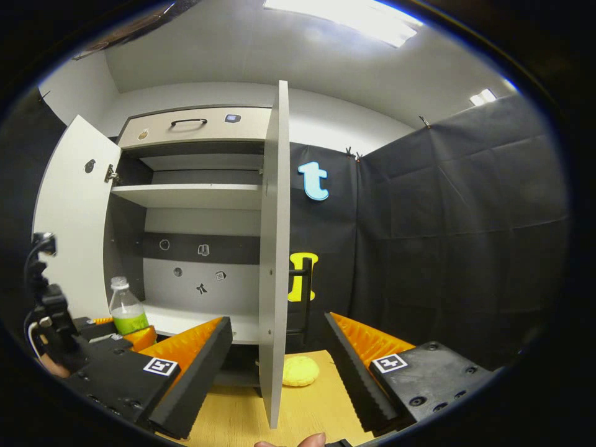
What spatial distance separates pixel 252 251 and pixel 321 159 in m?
0.850

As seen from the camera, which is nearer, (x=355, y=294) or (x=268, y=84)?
(x=355, y=294)

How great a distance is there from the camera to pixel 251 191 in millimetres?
505

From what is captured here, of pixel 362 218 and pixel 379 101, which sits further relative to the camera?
pixel 379 101

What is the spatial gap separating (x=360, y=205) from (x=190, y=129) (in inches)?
42.57

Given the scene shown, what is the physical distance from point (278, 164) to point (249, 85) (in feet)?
7.381

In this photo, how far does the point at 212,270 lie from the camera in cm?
70.2

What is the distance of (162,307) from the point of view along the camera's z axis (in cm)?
56.9

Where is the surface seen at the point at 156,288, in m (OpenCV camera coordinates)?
(-0.566, 0.300, 0.616)

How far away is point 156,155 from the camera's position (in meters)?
0.496

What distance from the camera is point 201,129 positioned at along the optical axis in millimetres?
459

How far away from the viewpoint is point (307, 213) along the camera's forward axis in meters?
1.147

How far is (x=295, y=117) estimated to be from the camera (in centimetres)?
158.6

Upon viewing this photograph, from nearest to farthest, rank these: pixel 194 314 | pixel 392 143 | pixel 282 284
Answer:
pixel 282 284, pixel 194 314, pixel 392 143

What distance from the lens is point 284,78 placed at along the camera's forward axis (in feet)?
5.729

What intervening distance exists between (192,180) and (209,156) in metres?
0.189

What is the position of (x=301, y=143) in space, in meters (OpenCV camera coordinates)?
(0.044, -0.753, 1.530)

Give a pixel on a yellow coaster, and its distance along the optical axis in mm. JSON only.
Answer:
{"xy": [300, 371], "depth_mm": 522}
